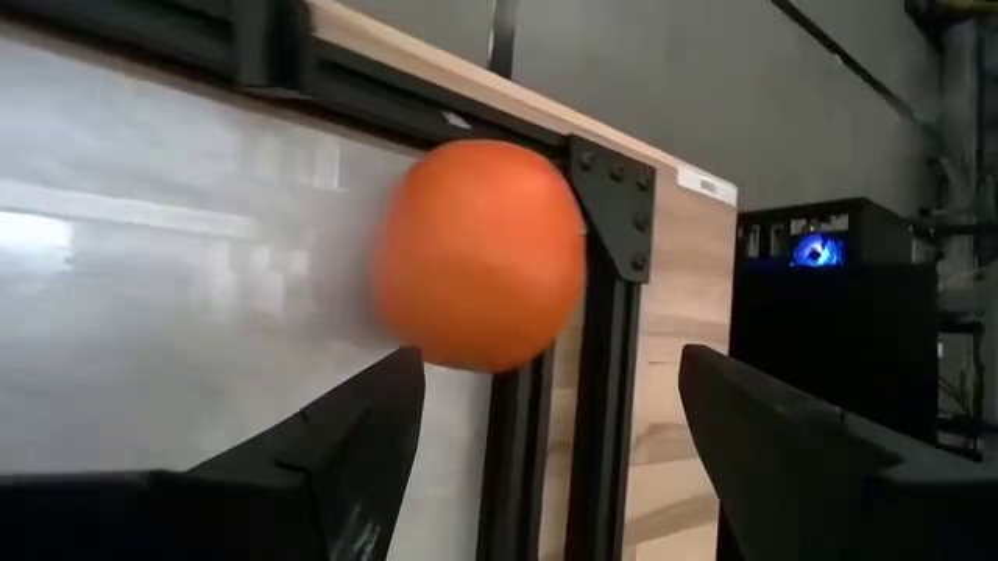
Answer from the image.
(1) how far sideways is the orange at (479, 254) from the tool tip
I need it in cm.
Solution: Left: 1.9 cm.
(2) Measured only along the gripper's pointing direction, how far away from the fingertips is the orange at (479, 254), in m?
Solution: 0.043 m.
